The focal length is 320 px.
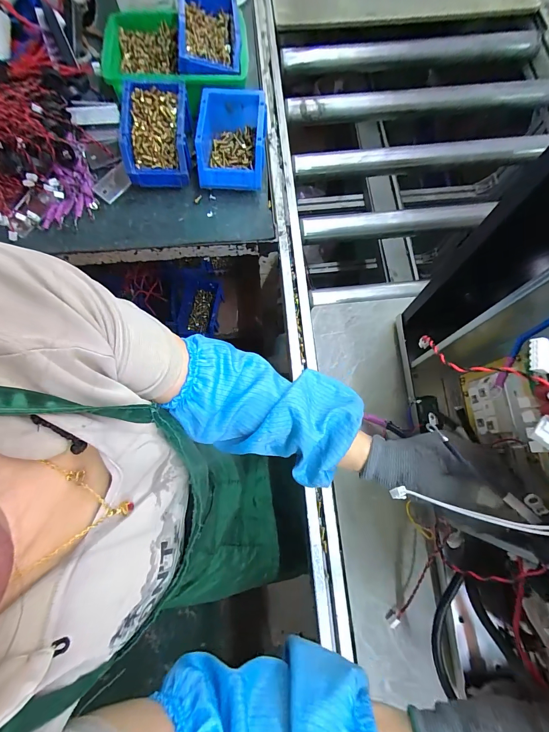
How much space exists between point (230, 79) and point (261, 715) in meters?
0.823

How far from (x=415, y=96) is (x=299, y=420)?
79.6 centimetres

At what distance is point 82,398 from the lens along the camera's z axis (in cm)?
21.3

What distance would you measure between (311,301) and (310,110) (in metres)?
0.454

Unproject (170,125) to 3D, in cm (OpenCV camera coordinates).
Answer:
(-17.6, -40.7, 53.7)

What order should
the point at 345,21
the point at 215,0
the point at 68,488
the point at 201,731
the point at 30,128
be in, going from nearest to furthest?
the point at 68,488
the point at 201,731
the point at 30,128
the point at 215,0
the point at 345,21

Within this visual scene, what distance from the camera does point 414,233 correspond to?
2.051 ft

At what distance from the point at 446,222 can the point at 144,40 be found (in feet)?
2.141

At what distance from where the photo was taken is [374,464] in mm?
330

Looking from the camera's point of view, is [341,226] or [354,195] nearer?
[341,226]

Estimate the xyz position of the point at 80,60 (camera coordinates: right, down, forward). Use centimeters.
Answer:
(-36.3, -57.1, 59.5)

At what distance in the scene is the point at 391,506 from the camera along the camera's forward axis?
0.474m

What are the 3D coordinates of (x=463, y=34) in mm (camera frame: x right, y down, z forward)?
(430, -755, 725)

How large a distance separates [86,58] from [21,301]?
718mm

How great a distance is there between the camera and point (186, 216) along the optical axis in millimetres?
558

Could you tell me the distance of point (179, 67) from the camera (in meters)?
0.536

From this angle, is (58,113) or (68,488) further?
(58,113)

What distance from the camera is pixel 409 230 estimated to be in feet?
2.020

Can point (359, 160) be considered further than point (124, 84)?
Yes

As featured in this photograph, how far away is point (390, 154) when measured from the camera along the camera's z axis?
0.652 metres

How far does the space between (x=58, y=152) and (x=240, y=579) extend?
2.554 feet

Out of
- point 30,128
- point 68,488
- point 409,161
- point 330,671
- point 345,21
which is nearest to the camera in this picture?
point 68,488

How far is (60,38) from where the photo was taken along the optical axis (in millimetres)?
572
